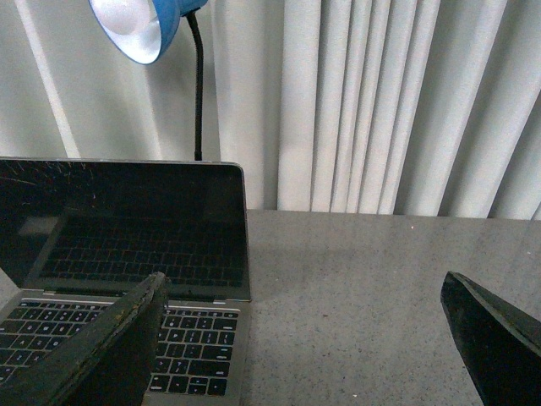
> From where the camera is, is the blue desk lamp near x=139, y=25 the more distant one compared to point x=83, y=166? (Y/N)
Y
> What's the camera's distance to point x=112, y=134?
~23 in
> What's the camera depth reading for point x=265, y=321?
~16 in
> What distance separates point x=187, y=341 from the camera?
~15 in
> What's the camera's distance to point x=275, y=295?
~18 in
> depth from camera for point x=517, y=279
~19 in
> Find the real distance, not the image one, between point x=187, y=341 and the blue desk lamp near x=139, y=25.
~14 in
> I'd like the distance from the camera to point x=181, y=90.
~21 in
